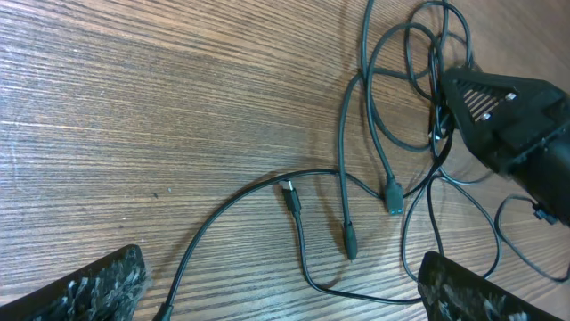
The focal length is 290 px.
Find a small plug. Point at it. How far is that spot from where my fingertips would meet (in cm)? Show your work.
Where the fingertips would meet: at (282, 263), depth ~ 9.5 cm
Small plug: at (394, 193), depth ~ 24.9 cm
Forward = object depth - fingertip depth = 24.9 - 9.5 = 15.4 cm
Right of the fingertips ~ 9.5 cm
Down from the fingertips ~ -0.6 cm
Total distance = sqrt(forward**2 + right**2 + down**2) = sqrt(15.4**2 + 9.5**2 + (-0.6)**2) = 18.1 cm
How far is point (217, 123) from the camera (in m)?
0.17
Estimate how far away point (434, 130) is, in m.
0.28
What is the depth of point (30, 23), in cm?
12.2
